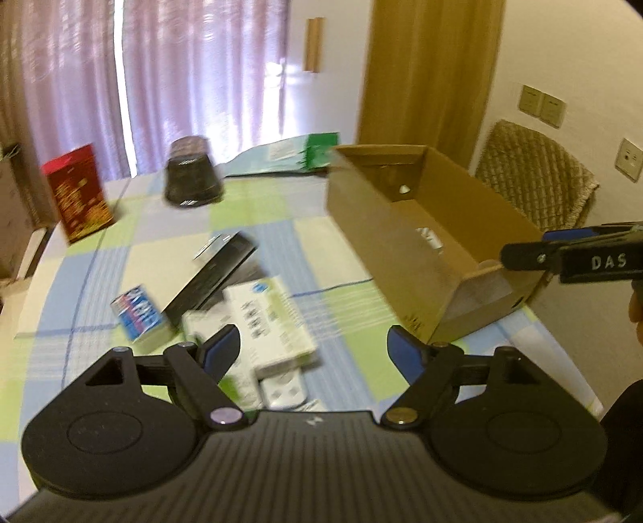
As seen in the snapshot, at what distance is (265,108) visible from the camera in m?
1.38

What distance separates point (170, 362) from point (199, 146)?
1.877 feet

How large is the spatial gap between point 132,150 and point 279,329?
1437mm

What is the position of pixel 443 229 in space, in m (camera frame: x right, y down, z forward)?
(0.250, -0.054, 0.545)

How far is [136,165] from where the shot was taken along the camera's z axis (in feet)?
4.31

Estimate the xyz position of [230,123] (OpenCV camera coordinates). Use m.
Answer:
(-0.430, -0.682, 1.387)

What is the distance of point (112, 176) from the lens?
1.28 m

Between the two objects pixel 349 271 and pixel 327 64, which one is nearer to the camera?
pixel 349 271

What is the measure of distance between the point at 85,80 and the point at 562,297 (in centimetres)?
210.5

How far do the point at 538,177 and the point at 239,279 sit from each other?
2.735ft

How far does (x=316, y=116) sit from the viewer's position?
104.1 centimetres

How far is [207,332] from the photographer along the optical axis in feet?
0.92

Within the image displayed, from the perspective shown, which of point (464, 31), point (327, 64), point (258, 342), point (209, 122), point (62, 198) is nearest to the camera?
point (258, 342)

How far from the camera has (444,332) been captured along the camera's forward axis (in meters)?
0.31

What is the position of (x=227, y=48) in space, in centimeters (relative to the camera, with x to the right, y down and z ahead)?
(-41.4, -98.4, 112.2)

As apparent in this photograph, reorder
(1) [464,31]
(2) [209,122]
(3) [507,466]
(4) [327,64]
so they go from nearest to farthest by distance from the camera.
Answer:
(3) [507,466] → (1) [464,31] → (4) [327,64] → (2) [209,122]

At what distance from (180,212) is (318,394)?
419 millimetres

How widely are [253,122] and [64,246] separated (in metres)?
1.22

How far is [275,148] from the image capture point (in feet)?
2.20

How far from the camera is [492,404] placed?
57 mm

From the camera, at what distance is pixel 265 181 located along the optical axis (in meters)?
0.64

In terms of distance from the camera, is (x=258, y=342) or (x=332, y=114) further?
(x=332, y=114)

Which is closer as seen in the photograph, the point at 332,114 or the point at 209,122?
the point at 332,114
